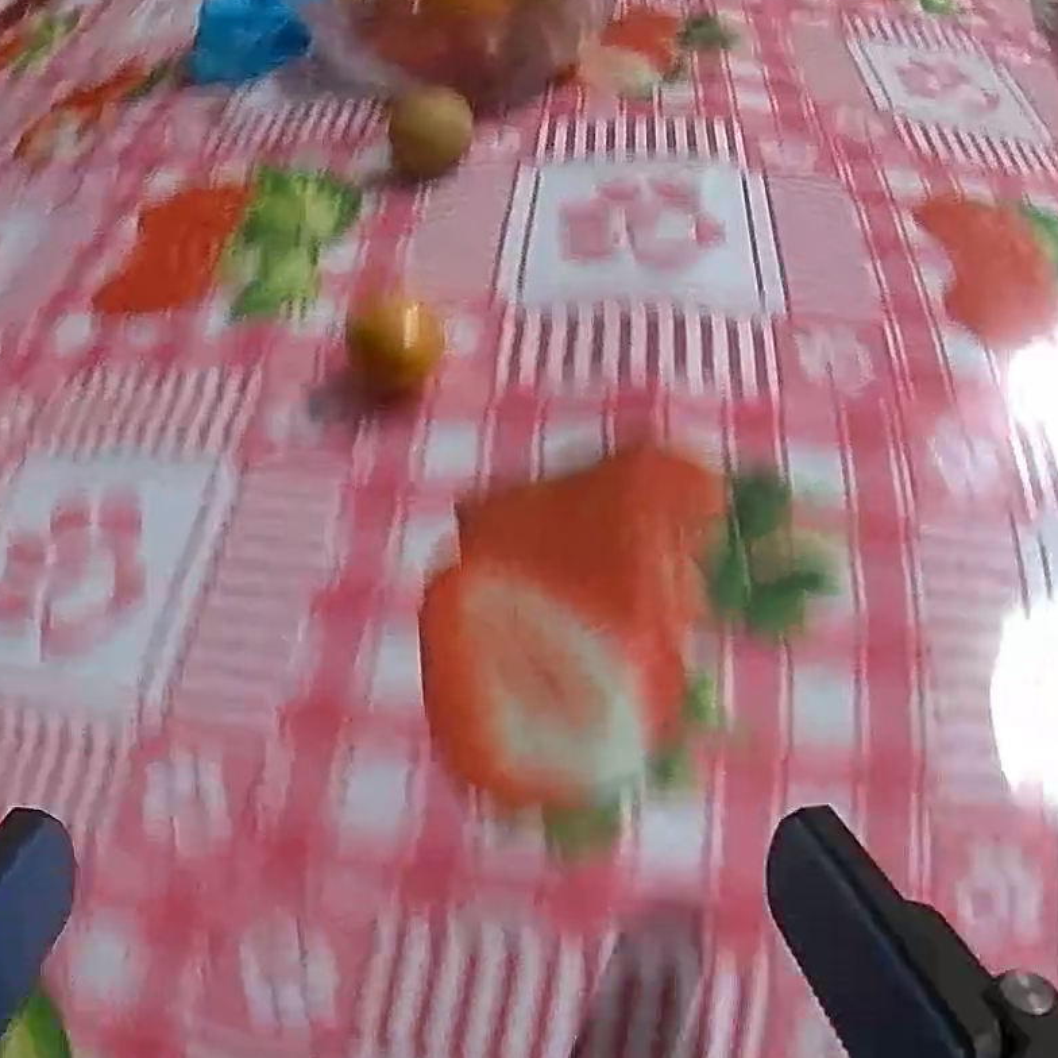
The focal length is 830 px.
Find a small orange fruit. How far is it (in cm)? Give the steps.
Pixel: (397, 338)
Endpoints: (347, 346), (444, 346)
Size in pixels = 444 - 347 = 97 px
Physical size ≈ 2.2 cm
Distance from the camera = focal length * physical size / size in pixels = 830 * 2.2 / 97 = 18.8 cm
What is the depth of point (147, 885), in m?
0.149
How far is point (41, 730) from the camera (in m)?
0.170
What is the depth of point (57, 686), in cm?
17.5
